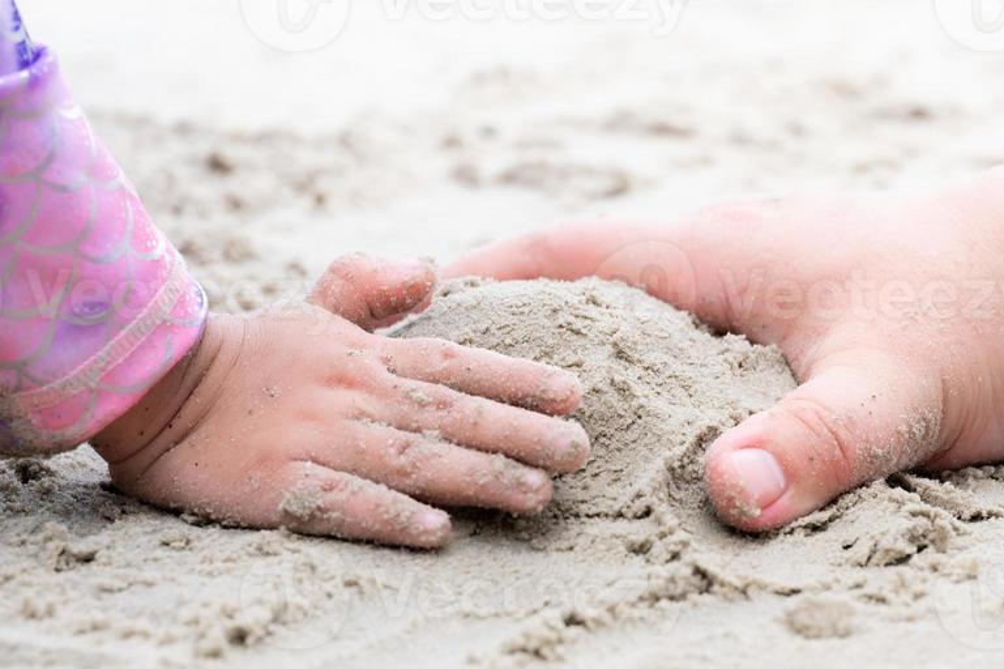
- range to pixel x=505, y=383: 491 mm
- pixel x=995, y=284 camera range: 533 mm
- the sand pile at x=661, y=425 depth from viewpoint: 503 mm
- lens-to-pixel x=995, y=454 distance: 528 mm
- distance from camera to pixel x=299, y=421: 484 mm
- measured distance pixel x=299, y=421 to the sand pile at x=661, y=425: 74 mm
